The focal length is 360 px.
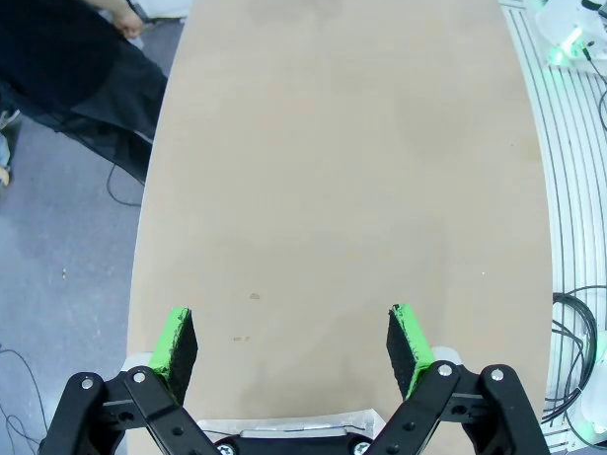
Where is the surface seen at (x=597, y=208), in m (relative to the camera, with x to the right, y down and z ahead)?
(0.595, -0.039, 0.546)

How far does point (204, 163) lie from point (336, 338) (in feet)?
1.007

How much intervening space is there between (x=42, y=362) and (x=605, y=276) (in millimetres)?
2255

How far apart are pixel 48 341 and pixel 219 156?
167.7 centimetres

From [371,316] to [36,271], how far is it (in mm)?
1922

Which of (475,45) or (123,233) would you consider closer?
(475,45)

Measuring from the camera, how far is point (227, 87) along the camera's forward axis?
1.741ft

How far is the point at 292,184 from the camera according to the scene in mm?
482

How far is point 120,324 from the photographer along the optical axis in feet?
4.685

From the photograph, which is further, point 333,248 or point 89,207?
point 89,207

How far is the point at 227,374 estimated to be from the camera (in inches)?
17.22

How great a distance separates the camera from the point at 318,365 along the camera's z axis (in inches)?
16.80

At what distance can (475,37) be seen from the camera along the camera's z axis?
49.8cm

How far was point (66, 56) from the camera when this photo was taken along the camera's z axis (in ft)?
1.953

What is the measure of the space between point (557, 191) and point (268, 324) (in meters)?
0.582

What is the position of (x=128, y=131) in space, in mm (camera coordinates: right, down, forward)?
(-578, -318, 1059)

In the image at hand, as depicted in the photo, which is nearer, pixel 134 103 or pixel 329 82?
pixel 329 82

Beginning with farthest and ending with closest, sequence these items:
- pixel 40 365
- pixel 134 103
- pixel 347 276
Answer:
pixel 40 365 > pixel 134 103 > pixel 347 276

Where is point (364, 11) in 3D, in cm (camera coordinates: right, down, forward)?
(10.6, -37.2, 53.2)

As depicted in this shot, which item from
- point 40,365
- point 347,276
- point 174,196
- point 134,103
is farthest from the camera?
point 40,365

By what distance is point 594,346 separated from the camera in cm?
47.5

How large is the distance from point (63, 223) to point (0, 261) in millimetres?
636

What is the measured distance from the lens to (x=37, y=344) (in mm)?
1459
